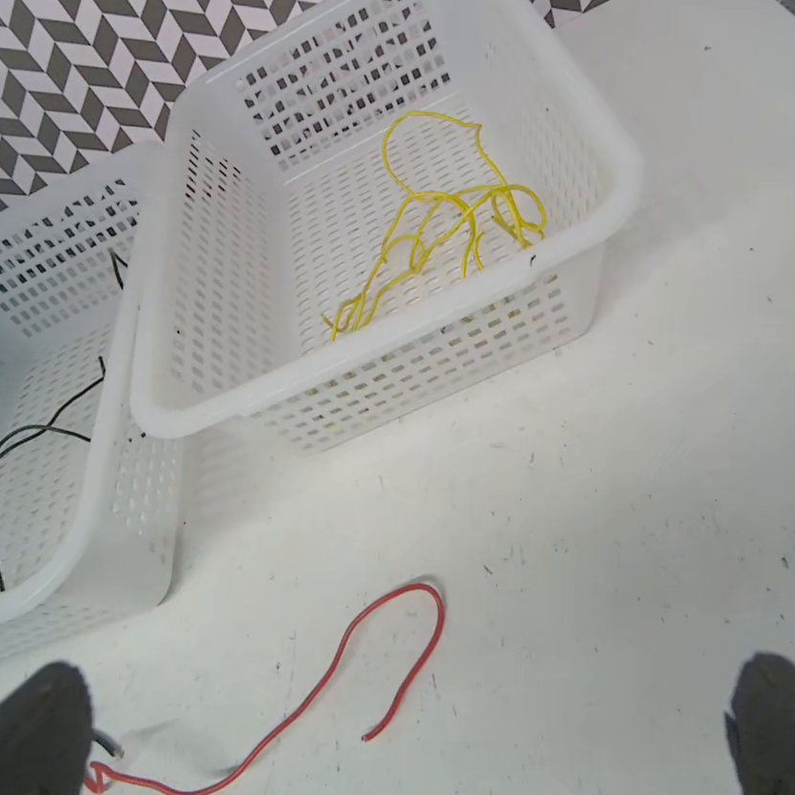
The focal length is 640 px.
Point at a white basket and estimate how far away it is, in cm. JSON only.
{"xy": [275, 201], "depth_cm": 57.2}
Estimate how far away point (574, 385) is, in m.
0.352
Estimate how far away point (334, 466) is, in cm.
39.2
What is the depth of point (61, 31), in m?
0.523
